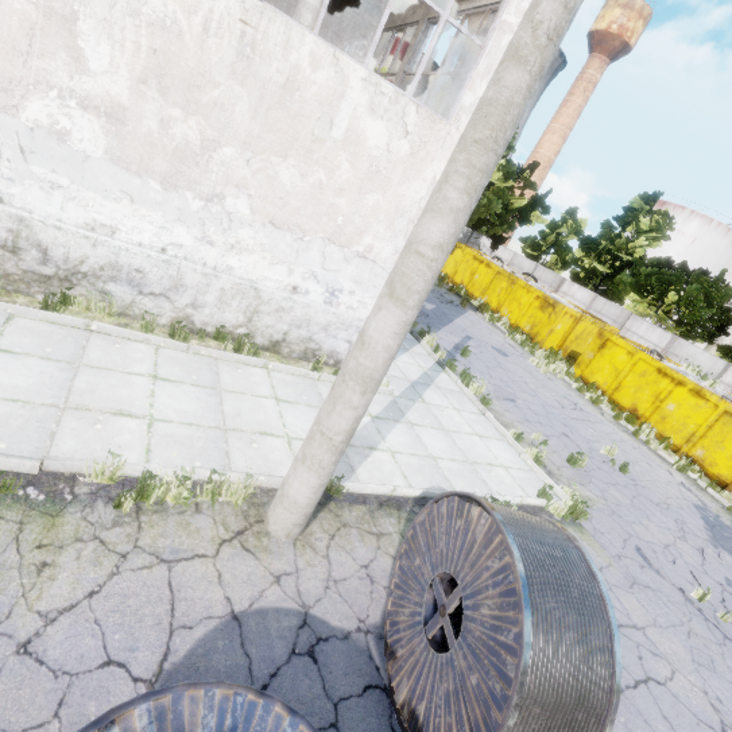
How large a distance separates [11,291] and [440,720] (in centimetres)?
810

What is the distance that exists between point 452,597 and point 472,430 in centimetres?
664

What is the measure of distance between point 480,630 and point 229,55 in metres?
7.65

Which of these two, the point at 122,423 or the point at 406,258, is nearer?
the point at 406,258

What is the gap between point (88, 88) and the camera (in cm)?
576

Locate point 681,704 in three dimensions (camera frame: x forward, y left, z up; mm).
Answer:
(5805, -4079, -4368)

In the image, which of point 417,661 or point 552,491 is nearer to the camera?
point 417,661

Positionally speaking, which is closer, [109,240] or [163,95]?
[163,95]

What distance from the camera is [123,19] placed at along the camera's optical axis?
551 cm

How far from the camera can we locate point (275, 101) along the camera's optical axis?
6.61 meters

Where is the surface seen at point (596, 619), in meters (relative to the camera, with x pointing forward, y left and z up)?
(3.35, -1.74, -1.90)

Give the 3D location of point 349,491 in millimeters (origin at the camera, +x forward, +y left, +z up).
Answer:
(6351, 237, -1819)

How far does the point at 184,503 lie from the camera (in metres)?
4.87

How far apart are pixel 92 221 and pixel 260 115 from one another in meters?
3.13

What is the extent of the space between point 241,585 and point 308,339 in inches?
216

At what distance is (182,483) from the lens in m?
5.14

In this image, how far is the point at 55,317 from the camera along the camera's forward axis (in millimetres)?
6564

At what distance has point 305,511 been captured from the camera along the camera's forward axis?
4.97 meters

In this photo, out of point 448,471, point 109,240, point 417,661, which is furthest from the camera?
point 448,471

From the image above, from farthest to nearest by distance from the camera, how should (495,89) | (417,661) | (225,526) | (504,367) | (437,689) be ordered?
(504,367)
(225,526)
(417,661)
(437,689)
(495,89)

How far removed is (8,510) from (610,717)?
5.22 meters

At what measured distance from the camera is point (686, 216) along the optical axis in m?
53.8

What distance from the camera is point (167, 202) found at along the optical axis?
685 centimetres
